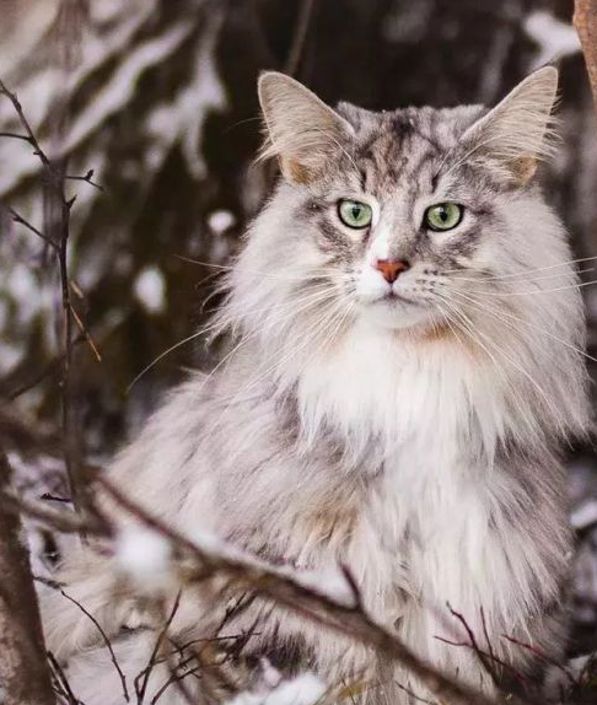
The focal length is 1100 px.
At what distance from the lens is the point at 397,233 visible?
7.23 feet

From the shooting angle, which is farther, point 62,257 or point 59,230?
point 59,230

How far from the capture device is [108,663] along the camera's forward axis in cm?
249

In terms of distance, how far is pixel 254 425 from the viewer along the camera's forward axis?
237 centimetres

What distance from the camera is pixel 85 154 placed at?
12.0ft

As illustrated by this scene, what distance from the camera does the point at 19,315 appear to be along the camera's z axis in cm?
373

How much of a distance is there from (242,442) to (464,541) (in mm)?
508

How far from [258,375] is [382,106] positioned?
1780 millimetres

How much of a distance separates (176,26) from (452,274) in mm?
1968

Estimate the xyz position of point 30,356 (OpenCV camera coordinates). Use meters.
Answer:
(-0.88, 0.01, 3.69)

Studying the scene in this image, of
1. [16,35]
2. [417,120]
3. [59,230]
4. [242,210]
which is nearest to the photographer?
[417,120]

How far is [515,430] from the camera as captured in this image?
7.58 ft

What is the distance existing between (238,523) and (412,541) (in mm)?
355

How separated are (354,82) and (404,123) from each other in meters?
1.43

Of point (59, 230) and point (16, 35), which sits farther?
point (16, 35)

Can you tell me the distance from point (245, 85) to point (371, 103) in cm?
47

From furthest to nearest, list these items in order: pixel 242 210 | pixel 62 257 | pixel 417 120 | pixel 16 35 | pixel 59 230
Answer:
pixel 16 35 > pixel 242 210 > pixel 59 230 > pixel 417 120 > pixel 62 257

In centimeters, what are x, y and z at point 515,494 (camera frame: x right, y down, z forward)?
(45, 30, 229)

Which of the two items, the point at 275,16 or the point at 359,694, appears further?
the point at 275,16

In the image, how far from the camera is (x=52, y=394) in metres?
3.64

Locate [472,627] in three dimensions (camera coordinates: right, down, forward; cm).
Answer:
(35, 56, 226)

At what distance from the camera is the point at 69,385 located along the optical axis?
6.79ft

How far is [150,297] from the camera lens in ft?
11.5
